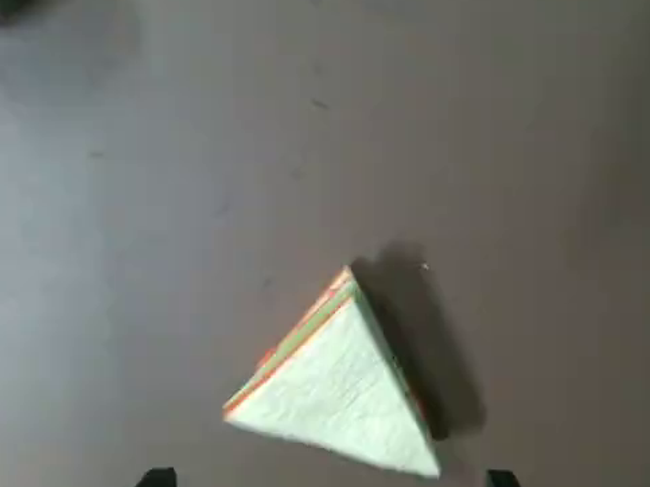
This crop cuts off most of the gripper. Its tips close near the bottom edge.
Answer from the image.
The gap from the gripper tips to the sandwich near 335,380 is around 15.2 centimetres.
